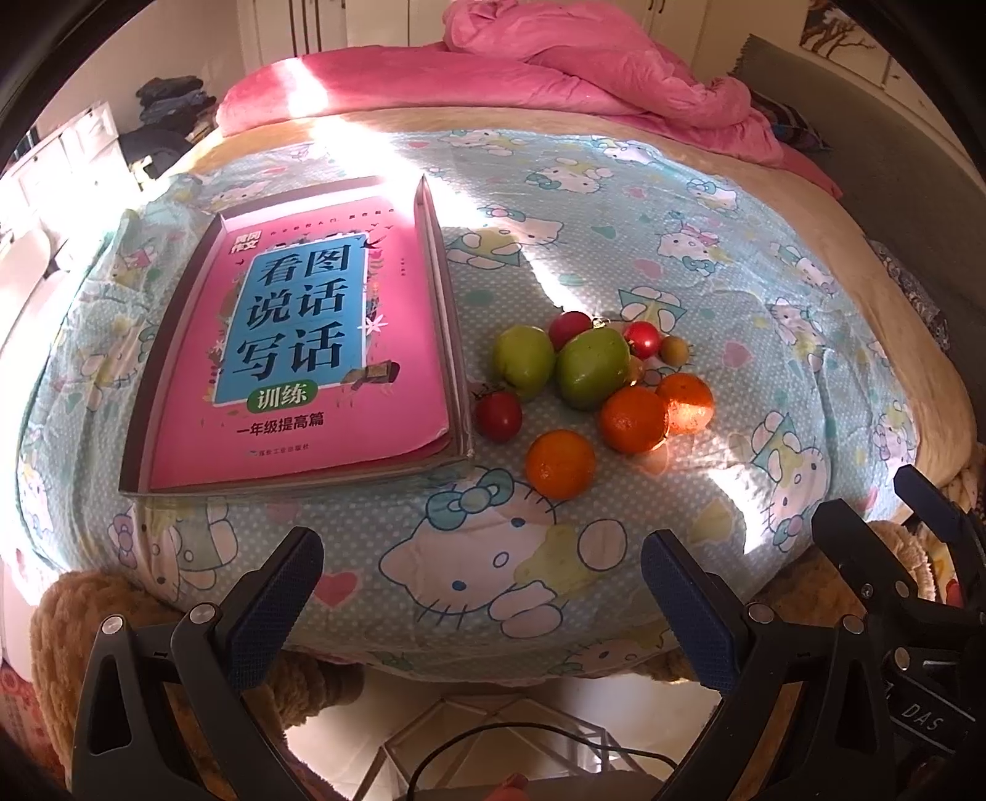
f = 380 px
The real width of the orange at pixel x=559, y=466 is roughly 0.039 m.
